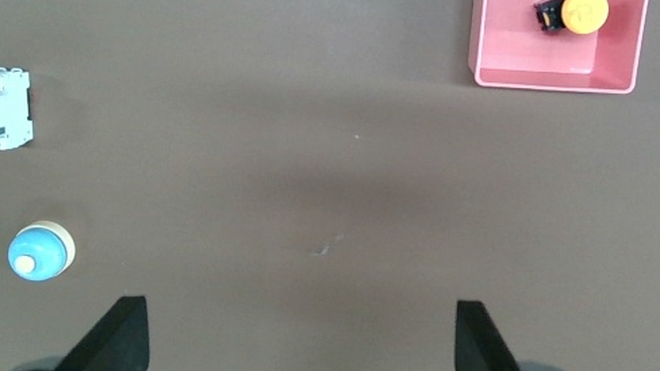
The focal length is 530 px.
Q: lateral offset of the yellow button at (583, 12) from the end effector's fingertips.
22.0cm right, more or less.
The yellow button at (583, 12) — how far ahead of the fingertips along the approach axis?
29.5cm.
